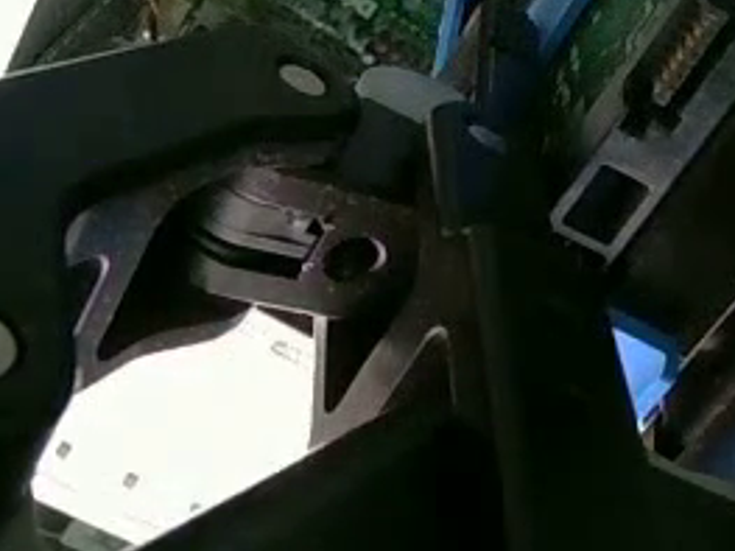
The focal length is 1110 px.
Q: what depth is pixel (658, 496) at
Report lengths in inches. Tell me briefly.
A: In camera coordinates, pixel (658, 496) has a depth of 3.1 inches.
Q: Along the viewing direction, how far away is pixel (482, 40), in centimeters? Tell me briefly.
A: The estimated depth of pixel (482, 40) from the camera is 14.9 centimeters.
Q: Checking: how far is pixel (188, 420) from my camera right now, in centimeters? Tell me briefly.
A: Pixel (188, 420) has a depth from the camera of 61.0 centimeters.
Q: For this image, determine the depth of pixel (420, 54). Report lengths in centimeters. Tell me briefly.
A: The depth of pixel (420, 54) is 44.5 centimeters.
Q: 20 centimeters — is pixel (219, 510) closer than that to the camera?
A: yes
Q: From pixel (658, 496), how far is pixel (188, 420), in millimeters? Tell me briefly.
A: distance from pixel (658, 496) to pixel (188, 420) is roughly 545 millimeters
